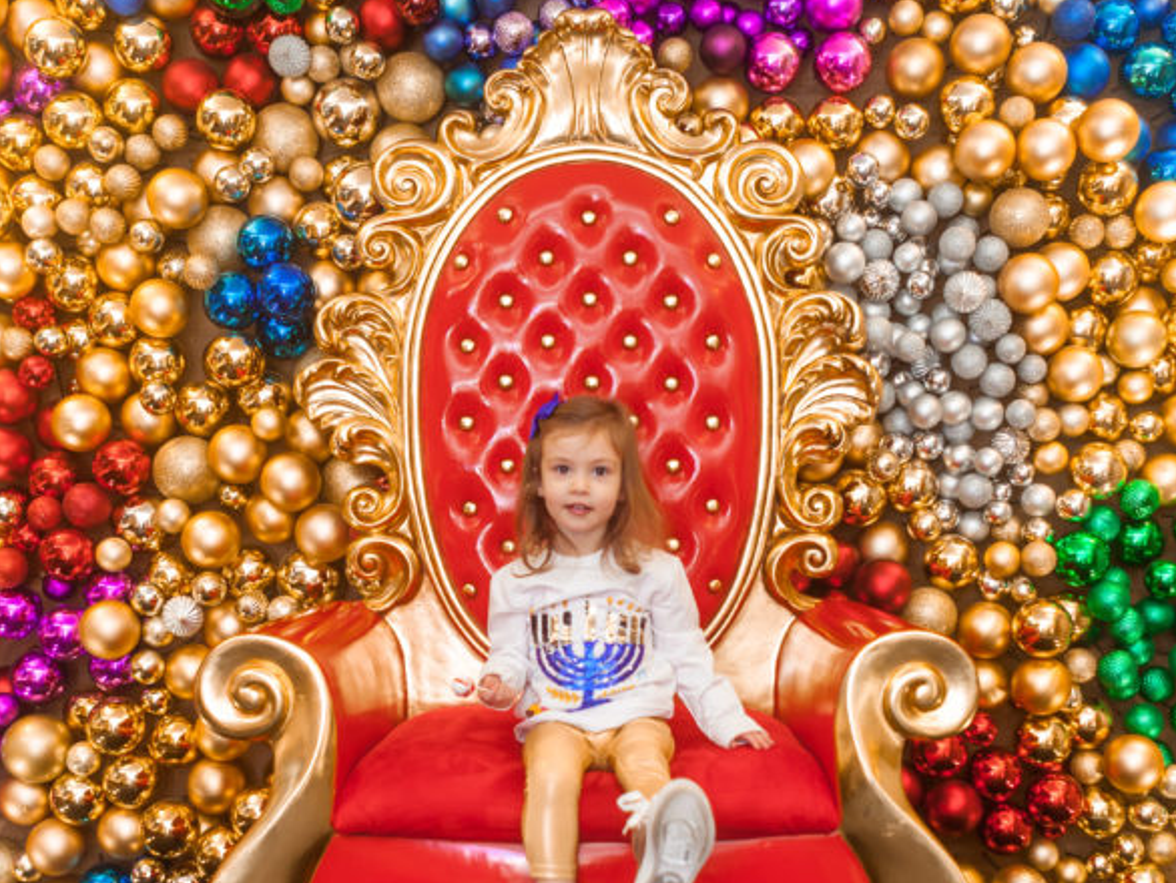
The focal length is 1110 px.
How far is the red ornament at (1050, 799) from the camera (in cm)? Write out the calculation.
Edges: (1054, 770), (1054, 837)
Physical size: about 14.0 cm
Size in pixels = 837 - 770 = 67 px
Depth = focal length * physical size / size in pixels = 1110 * 14.0 / 67 = 231.9 cm
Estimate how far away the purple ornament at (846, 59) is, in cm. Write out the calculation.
Edges: (842, 30), (842, 94)
Physical size: about 12.9 cm
Size in pixels = 94 - 30 = 64 px
Depth = focal length * physical size / size in pixels = 1110 * 12.9 / 64 = 223.7 cm
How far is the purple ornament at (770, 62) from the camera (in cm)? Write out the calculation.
Edges: (774, 30), (774, 94)
Physical size: about 13.0 cm
Size in pixels = 94 - 30 = 64 px
Depth = focal length * physical size / size in pixels = 1110 * 13.0 / 64 = 225.5 cm
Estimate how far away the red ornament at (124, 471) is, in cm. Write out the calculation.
Edges: (91, 468), (150, 468)
Physical size: about 12.4 cm
Size in pixels = 150 - 91 = 59 px
Depth = focal length * physical size / size in pixels = 1110 * 12.4 / 59 = 233.3 cm
